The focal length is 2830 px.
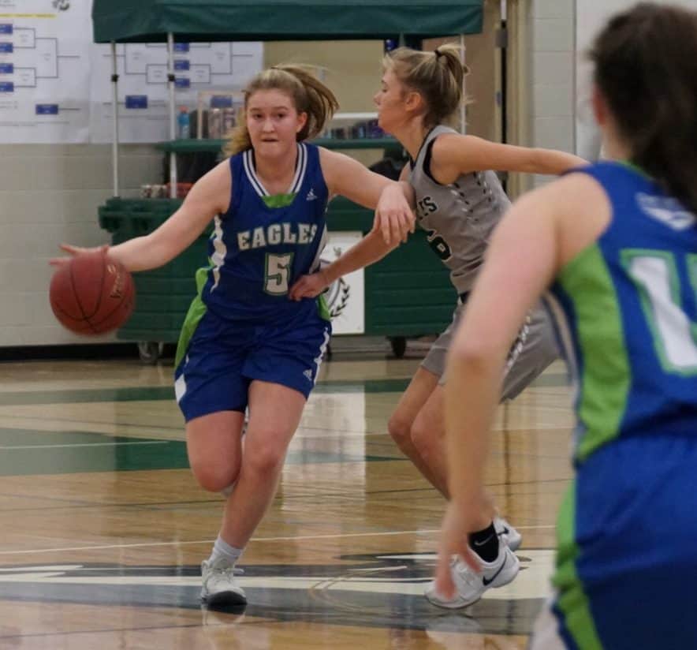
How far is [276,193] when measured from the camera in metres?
8.38

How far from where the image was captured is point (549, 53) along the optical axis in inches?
949

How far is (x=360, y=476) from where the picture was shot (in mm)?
12631

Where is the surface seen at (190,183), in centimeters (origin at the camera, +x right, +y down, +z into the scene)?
(-126, -113, 2250)

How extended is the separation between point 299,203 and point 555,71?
16.0 metres

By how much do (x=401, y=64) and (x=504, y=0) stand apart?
50.7 ft

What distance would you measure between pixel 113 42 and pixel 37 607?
573 inches

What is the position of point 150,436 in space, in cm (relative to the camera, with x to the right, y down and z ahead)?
(-106, 60, 1514)

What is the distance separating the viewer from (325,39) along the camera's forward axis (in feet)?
74.6

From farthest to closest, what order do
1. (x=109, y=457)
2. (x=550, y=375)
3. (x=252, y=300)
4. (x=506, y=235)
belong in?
(x=550, y=375) → (x=109, y=457) → (x=252, y=300) → (x=506, y=235)

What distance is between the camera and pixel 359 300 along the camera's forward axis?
22328 mm

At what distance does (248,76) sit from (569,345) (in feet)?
65.8

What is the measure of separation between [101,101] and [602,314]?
2000 centimetres

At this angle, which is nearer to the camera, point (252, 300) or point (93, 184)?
point (252, 300)

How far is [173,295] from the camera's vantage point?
21.8 meters

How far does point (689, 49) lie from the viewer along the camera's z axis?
3.51 meters

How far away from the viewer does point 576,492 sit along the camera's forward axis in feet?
11.3

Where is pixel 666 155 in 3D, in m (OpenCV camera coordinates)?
(0.40, -0.22, 3.58)

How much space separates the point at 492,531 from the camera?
815 centimetres

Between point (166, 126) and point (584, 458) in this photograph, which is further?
point (166, 126)

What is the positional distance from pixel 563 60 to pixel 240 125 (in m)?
15.5

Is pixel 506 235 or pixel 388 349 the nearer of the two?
pixel 506 235

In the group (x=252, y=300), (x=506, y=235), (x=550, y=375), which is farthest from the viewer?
(x=550, y=375)
